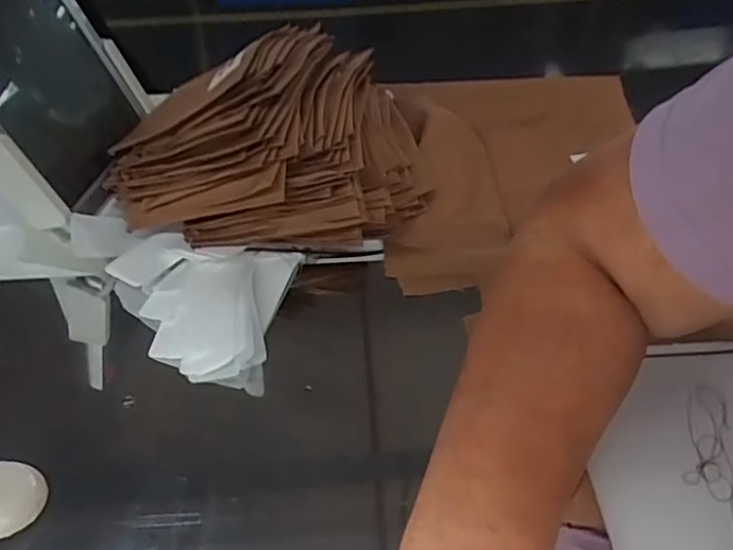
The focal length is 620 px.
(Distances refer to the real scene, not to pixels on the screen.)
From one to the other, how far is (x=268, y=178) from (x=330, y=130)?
7.0cm

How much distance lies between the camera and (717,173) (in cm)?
25.5

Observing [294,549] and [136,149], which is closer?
[136,149]

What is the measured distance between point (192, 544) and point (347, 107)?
349 mm

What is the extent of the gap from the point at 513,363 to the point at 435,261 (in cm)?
20.5

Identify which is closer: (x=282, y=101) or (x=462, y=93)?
(x=282, y=101)

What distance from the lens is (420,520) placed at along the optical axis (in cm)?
30.6

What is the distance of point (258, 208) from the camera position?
0.474 metres

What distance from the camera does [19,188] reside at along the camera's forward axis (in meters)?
0.452

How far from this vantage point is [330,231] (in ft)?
1.644

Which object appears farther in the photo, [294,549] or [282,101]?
[294,549]

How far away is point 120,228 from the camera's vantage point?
50.3 cm

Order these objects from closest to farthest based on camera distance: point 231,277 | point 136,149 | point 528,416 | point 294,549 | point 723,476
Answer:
point 528,416, point 723,476, point 231,277, point 136,149, point 294,549

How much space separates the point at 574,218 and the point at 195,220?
0.287 metres

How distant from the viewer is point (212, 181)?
47.5 centimetres

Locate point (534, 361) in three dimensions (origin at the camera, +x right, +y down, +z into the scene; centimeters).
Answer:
(8.4, 4.3, 30.9)

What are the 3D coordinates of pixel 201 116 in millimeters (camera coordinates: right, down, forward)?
(-130, -125, 488)

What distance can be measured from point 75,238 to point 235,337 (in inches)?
6.30

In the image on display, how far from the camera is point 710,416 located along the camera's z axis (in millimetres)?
424

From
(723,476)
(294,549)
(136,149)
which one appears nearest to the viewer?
(723,476)

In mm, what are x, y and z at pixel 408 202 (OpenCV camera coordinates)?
(37, -64, 546)

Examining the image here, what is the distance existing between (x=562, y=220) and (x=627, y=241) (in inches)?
1.46

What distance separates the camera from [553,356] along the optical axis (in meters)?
0.309
